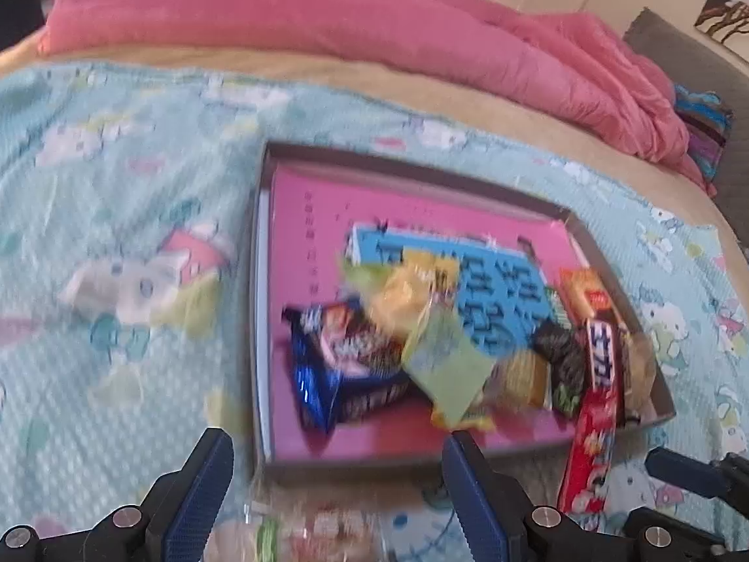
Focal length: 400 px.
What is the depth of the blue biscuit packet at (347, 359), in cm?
19.7
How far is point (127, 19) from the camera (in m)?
0.37
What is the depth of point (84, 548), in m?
0.06
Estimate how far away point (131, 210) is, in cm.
23.2
